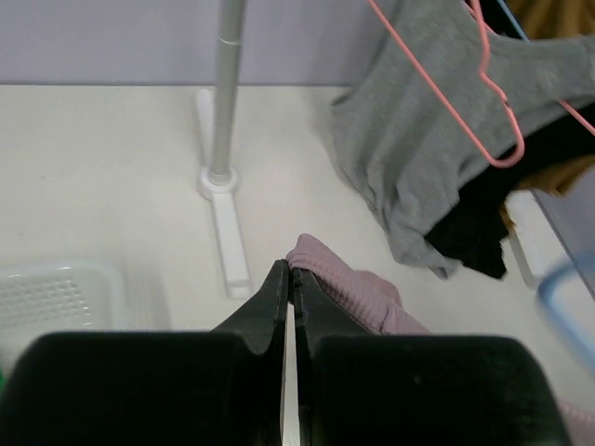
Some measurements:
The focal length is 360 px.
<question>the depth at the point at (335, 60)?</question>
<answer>About 67.8 centimetres from the camera.</answer>
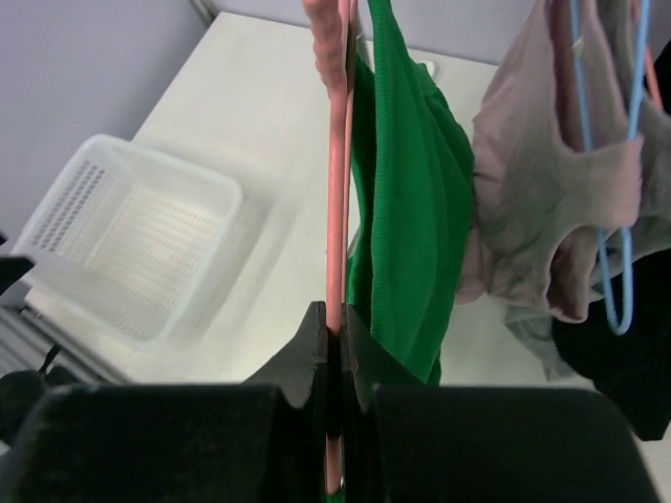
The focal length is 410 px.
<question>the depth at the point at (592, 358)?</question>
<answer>About 45.0 centimetres from the camera.</answer>
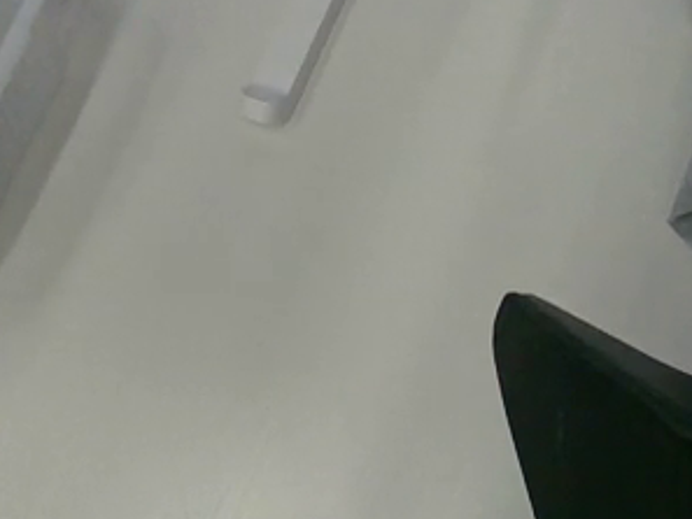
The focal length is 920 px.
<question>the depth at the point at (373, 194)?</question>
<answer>About 55.6 centimetres from the camera.</answer>
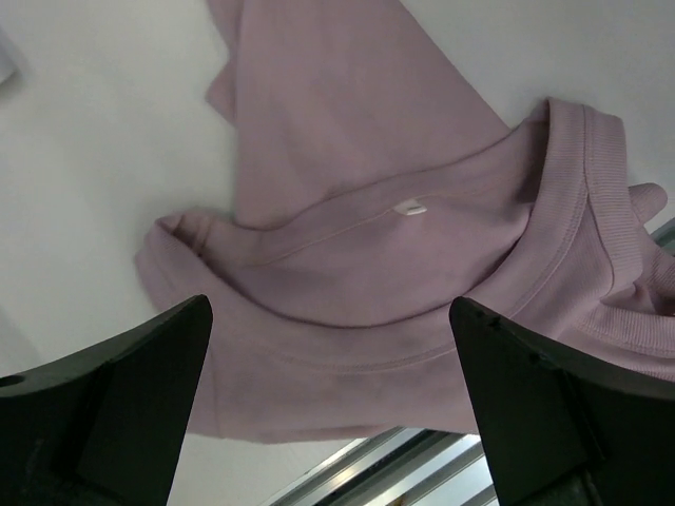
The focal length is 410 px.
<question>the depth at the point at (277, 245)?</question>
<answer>About 23.3 centimetres from the camera.</answer>
